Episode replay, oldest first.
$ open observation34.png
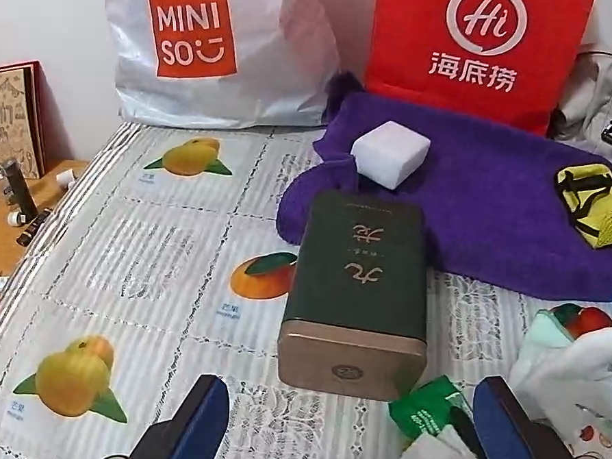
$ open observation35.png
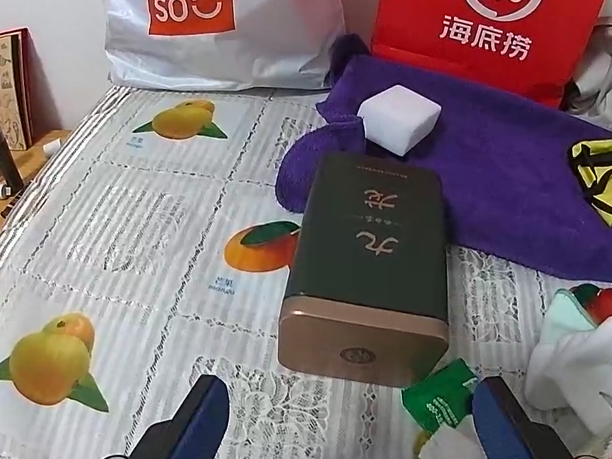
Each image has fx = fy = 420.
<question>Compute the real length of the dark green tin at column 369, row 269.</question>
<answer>about 13.2cm</answer>
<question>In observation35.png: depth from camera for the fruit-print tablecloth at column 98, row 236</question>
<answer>about 26.1cm</answer>
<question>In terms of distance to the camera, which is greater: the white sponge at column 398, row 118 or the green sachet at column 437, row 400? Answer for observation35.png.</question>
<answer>the white sponge</answer>
